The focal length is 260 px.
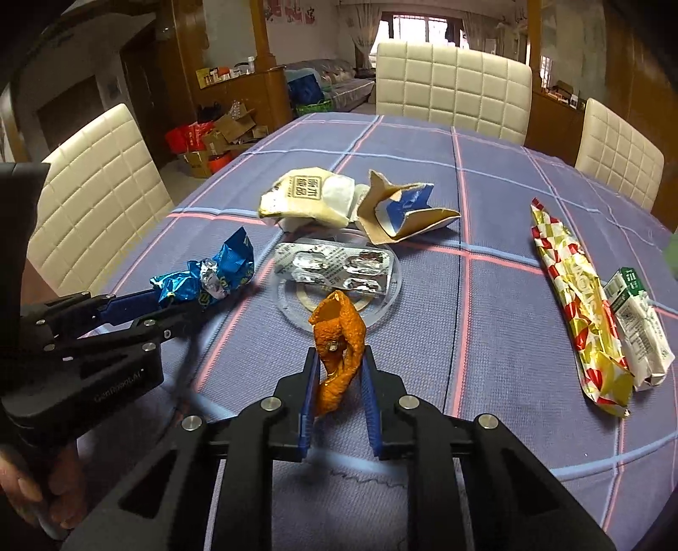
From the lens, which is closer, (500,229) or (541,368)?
(541,368)

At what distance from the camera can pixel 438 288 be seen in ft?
0.563

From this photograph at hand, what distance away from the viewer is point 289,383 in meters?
0.090

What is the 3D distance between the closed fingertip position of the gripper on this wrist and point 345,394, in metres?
0.021

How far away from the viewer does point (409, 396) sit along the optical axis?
7.9 cm

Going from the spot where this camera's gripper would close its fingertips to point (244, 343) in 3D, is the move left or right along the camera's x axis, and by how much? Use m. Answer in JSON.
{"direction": "left", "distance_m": 0.061}

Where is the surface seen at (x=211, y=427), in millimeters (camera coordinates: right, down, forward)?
(-40, 44, 66)

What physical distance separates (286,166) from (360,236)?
0.176m

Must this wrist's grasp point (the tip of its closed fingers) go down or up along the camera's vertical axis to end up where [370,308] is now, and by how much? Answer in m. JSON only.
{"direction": "up", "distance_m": 0.023}

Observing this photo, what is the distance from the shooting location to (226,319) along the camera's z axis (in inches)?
6.61

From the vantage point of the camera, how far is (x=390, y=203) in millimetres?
183

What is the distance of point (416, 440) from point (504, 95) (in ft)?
2.309

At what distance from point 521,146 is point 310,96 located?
2485mm

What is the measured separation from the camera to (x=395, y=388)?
0.086 metres

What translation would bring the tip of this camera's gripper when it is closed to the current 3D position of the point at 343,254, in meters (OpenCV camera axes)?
(0.002, -0.057, 0.026)

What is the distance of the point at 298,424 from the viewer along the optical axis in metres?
0.070

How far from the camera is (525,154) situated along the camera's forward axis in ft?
1.127

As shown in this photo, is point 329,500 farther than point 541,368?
No

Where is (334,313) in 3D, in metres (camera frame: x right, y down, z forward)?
(-0.002, 0.011, 0.116)

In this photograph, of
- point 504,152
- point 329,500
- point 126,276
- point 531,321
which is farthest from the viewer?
point 504,152

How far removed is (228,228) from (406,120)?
0.421 metres

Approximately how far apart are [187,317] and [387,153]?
0.311m

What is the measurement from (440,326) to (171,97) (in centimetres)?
309.5

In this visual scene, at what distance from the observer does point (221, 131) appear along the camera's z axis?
1.795 meters

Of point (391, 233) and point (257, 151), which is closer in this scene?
point (391, 233)

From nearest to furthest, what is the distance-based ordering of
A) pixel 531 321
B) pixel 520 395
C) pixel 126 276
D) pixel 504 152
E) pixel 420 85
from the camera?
pixel 520 395, pixel 531 321, pixel 126 276, pixel 504 152, pixel 420 85

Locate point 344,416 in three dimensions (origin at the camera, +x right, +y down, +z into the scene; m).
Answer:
(0.003, 0.067, 0.125)
